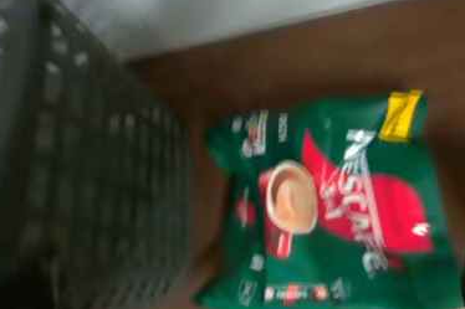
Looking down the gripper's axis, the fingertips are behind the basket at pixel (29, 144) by 12.6cm.
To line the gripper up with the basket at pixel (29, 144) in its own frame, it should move 13.4cm left and 4.0cm down.
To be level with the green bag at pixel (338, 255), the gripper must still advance 17.5cm.
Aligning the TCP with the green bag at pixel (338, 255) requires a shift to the right.
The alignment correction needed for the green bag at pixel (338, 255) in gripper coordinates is 5.8cm right and 16.9cm down.
